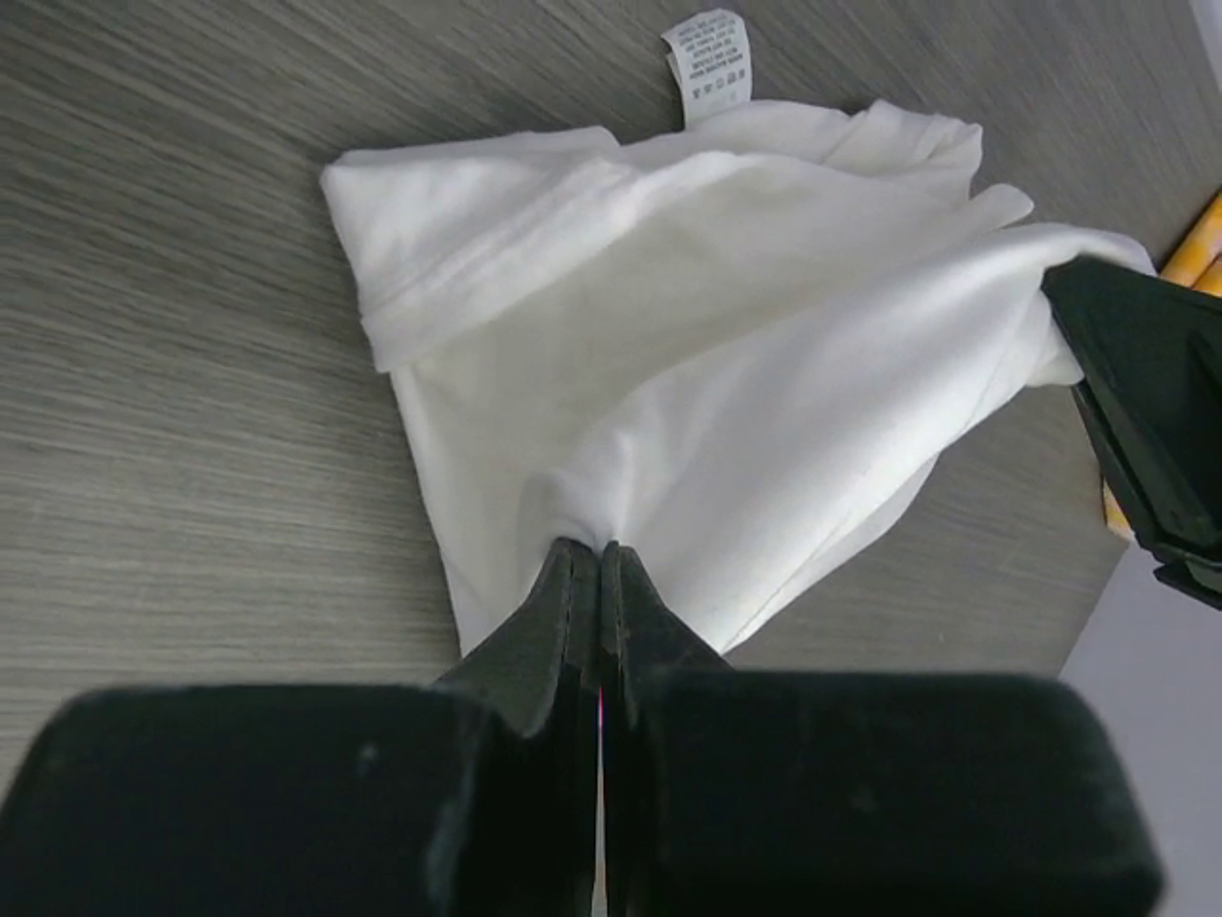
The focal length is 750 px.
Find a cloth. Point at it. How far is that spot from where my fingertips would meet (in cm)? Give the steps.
Where the fingertips would meet: at (595, 554), depth ≈ 14.9 cm
Cloth: at (718, 367), depth ≈ 17.1 cm
Forward = object depth - fingertip depth = 17.1 - 14.9 = 2.2 cm
Right of the fingertips ≈ 2.7 cm
Down from the fingertips ≈ -4.0 cm
Total distance = √(forward² + right² + down²) = √(2.2² + 2.7² + (-4.0)²) = 5.3 cm
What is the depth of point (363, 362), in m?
0.209
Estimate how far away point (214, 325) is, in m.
0.184
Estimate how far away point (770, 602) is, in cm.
17.7
